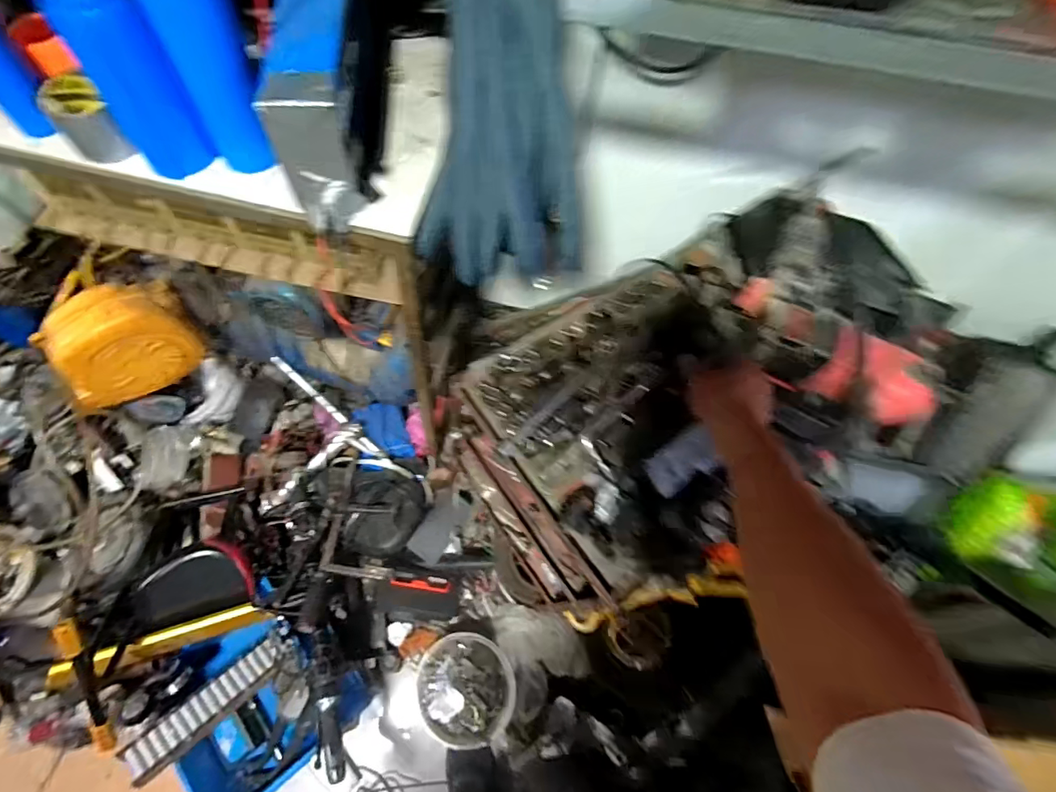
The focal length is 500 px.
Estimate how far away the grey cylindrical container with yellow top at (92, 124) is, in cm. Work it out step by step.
Edges: (59, 75), (117, 163)
Actual size ≈ 12.5 cm
Size in the image = √((117 - 59)² + (163 - 75)²) = 105 px
Distance from the camera = focal length · actual size / size in the image = 500 · 12.5 / 105 = 59.5 cm
